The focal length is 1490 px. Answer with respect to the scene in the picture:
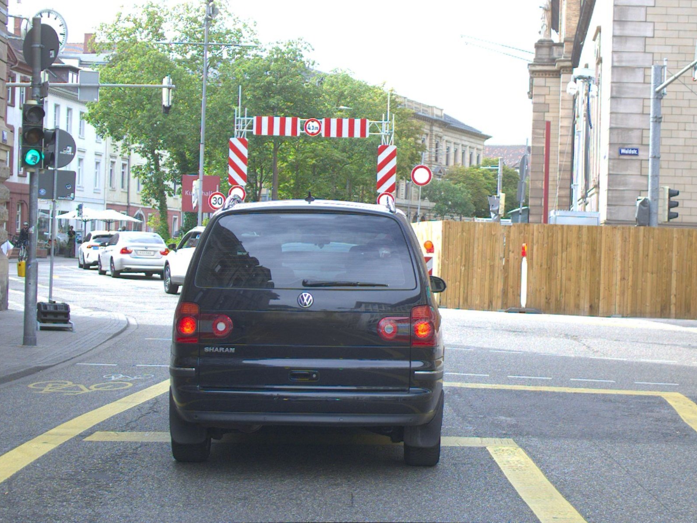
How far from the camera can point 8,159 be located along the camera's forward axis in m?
27.0

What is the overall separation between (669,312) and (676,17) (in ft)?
29.3

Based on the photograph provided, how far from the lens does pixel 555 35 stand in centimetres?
6849

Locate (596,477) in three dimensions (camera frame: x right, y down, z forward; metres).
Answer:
(1.60, 1.39, 9.63)

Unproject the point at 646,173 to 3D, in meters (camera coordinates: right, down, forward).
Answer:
(7.59, -2.23, 37.95)

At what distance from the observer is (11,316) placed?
24426 millimetres

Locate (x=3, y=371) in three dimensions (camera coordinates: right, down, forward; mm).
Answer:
(-3546, 1127, 15331)

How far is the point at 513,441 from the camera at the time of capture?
11.4 meters

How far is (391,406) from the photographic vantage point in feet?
28.9

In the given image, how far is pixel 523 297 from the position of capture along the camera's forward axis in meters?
33.4

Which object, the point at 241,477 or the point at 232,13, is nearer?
the point at 241,477

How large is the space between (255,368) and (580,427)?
440 cm

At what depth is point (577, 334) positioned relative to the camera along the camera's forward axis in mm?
25576

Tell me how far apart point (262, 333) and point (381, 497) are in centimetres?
118

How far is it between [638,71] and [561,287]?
300 inches

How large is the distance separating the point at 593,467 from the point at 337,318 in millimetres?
2495

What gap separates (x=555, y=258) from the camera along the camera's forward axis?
33242 millimetres

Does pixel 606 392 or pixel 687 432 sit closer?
pixel 687 432

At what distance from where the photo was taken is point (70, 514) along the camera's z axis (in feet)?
26.2

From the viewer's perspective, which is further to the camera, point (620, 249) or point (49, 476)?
point (620, 249)

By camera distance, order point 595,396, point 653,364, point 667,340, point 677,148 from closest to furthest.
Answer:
1. point 595,396
2. point 653,364
3. point 667,340
4. point 677,148

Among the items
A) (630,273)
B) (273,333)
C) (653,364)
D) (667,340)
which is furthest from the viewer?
(630,273)

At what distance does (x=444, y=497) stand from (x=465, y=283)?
25.5 metres
